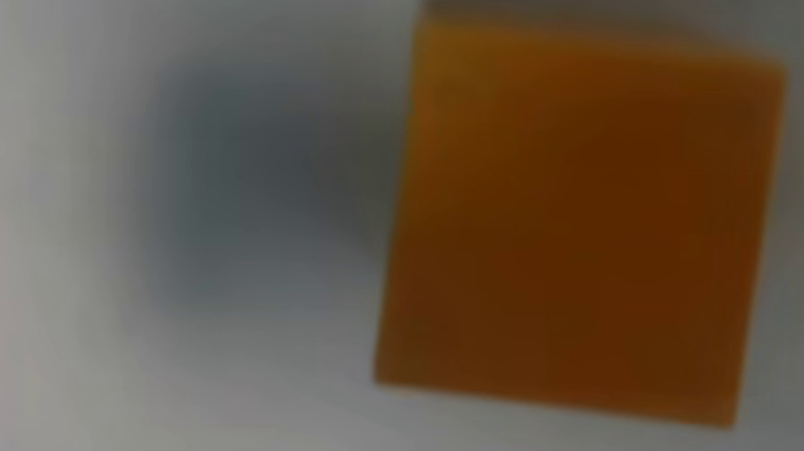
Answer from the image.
### Does the TCP fall short of the orange block after 1 cm along its heading? Yes or no?
yes

### What left/right and up/down correction puts the orange block dead ahead of the jaws? (in cm)
right: 1.3, up: 0.8

